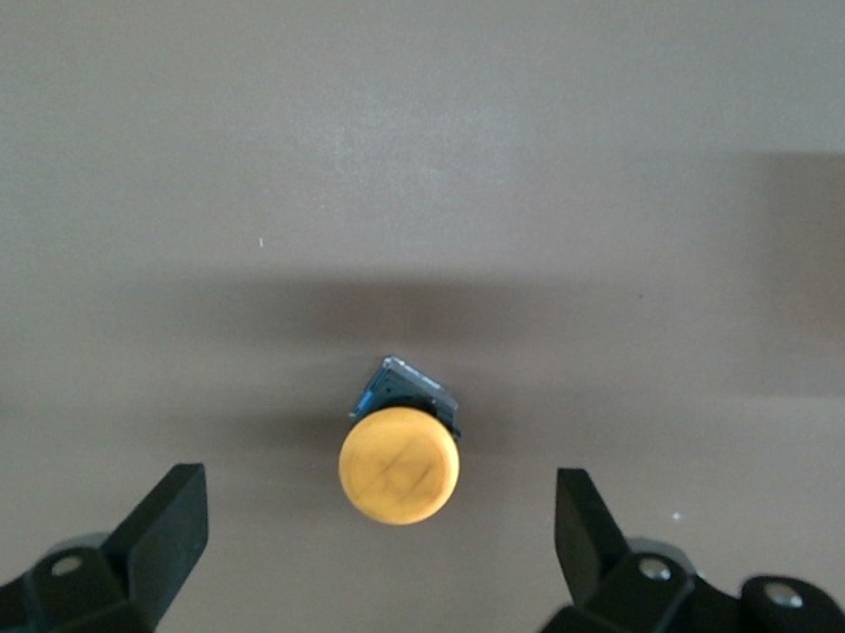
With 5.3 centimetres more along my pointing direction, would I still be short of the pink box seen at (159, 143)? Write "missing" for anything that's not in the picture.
missing
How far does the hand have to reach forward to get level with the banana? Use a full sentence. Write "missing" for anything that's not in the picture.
missing
if the hand moves 6 centimetres straight ahead, does it still fall short of the yellow button seen at (398, 467)
Write "missing" for anything that's not in the picture.
No
